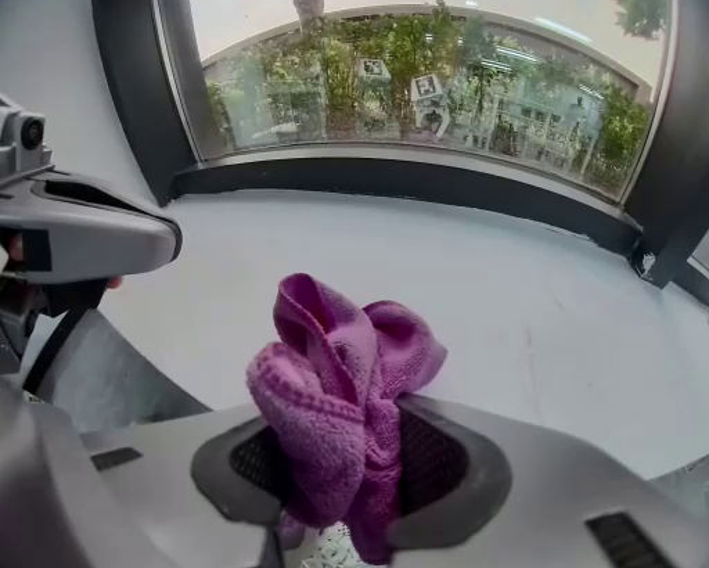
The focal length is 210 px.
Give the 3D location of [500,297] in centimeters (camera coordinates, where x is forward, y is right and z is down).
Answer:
(16.0, 12.7, 1.1)

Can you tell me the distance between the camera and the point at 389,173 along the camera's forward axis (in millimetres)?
248

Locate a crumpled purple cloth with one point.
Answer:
[335, 398]

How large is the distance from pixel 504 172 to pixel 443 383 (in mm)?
261

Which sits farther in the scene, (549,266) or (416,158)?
(416,158)

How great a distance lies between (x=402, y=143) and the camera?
28.5cm

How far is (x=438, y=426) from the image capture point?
61mm

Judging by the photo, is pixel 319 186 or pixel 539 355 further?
pixel 319 186

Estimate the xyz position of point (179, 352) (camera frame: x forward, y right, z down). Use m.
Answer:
(0.147, -0.154, 0.060)

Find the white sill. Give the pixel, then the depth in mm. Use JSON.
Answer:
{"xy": [507, 287], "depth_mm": 165}

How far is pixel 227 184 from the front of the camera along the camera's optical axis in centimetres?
33.5

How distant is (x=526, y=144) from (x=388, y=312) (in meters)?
0.339

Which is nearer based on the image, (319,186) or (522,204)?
(522,204)

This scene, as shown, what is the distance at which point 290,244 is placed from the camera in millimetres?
223

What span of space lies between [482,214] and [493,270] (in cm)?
10.2

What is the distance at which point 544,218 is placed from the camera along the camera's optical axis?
0.209m

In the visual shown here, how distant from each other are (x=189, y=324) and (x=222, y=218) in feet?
0.611

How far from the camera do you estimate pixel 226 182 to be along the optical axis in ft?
1.085

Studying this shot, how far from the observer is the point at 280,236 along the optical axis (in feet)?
0.769
